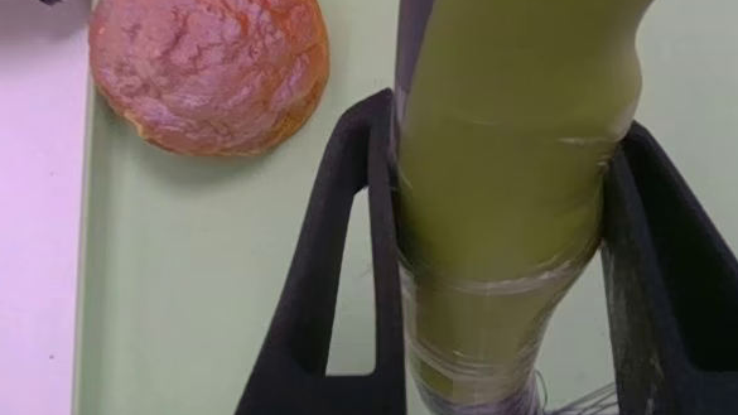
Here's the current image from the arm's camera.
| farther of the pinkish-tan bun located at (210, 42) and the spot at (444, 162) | The pinkish-tan bun located at (210, 42). |
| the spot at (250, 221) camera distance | 28.7 centimetres. |
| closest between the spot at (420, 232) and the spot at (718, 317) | The spot at (718, 317). |
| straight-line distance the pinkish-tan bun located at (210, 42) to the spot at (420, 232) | 12.1 centimetres. |
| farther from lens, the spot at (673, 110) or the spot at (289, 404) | The spot at (673, 110). |
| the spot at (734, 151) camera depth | 24.6 centimetres. |
